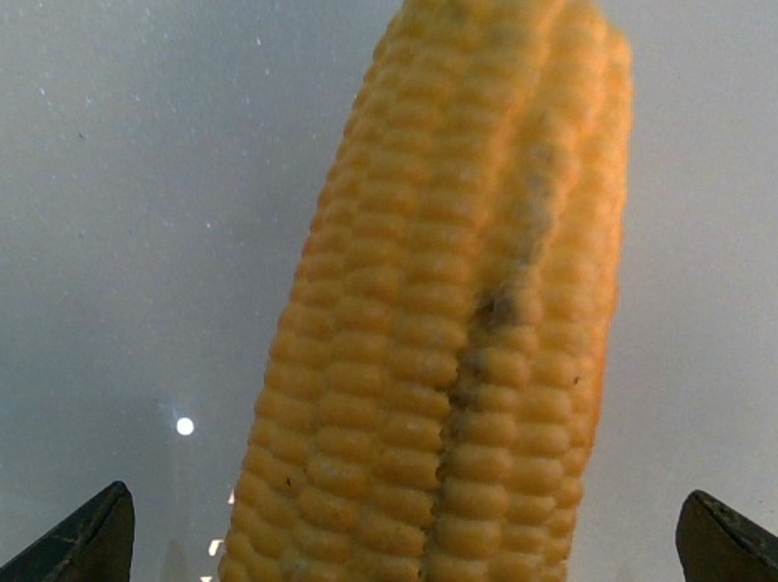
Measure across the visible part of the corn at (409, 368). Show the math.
Real span ~ 4.0 cm
Opposite edges: (272, 344), (597, 402)
Span in pixels = sqrt((597 - 272)**2 + (402 - 344)**2) = 330 px
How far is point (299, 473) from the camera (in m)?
0.076
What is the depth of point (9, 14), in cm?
11.3
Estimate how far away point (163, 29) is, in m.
0.115
